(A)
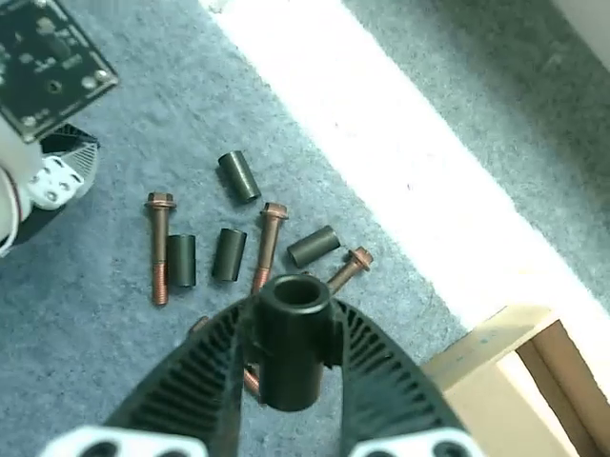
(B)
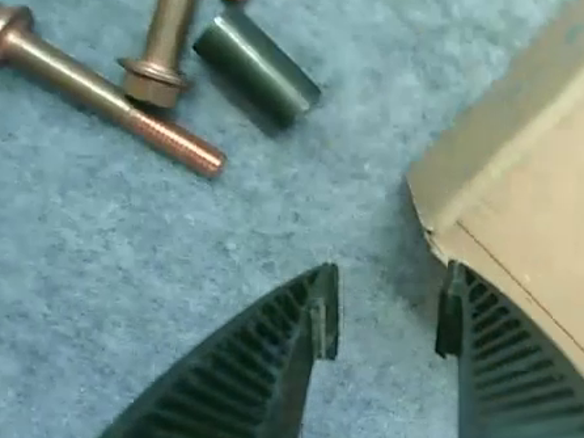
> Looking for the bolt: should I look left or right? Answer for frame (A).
left
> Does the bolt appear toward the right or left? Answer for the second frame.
left
